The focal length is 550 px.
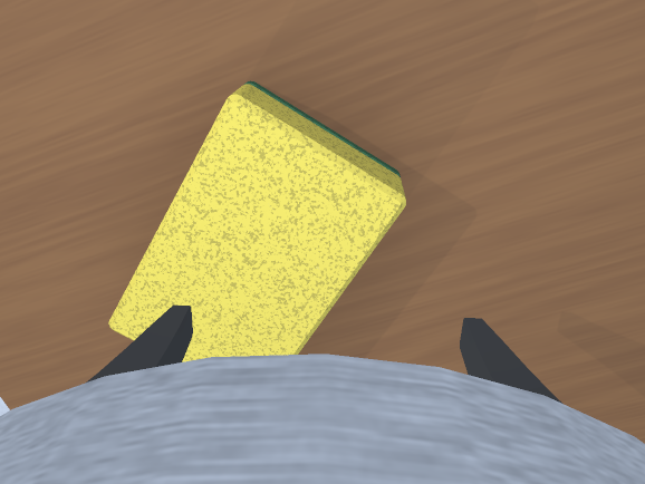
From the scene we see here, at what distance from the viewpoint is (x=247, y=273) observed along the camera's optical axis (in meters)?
0.195

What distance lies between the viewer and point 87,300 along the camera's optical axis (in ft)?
0.788

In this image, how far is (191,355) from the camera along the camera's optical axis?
0.691 feet

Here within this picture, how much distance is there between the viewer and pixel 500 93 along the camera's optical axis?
0.638 ft

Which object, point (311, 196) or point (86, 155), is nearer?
point (311, 196)

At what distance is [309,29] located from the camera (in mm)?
189

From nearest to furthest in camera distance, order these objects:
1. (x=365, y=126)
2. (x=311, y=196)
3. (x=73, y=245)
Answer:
(x=311, y=196)
(x=365, y=126)
(x=73, y=245)

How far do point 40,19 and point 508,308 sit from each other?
0.685 feet

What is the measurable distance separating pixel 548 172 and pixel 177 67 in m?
0.141

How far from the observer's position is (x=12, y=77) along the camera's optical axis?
202mm

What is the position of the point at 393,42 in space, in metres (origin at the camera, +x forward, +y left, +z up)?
(0.190, -0.025, 0.069)

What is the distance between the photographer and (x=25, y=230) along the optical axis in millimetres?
228

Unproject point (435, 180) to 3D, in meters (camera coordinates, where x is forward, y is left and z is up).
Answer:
(0.209, -0.043, 0.024)

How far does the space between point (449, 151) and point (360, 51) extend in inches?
1.91

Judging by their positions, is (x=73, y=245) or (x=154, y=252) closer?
(x=154, y=252)

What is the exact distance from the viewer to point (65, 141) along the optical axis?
0.211 m
